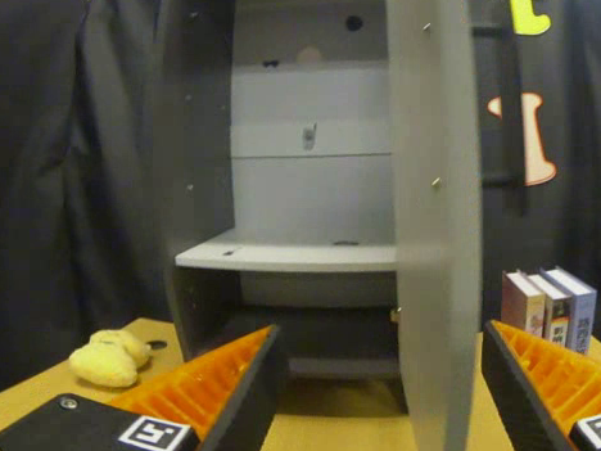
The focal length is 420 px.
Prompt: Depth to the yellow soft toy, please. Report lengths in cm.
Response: 70.0 cm.

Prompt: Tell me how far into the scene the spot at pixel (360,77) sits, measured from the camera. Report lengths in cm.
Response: 75.6 cm.

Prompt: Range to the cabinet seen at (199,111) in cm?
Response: 68.0 cm.

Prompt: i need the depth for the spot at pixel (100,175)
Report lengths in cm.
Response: 115.3 cm.

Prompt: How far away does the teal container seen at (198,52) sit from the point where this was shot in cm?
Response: I don't see a teal container.

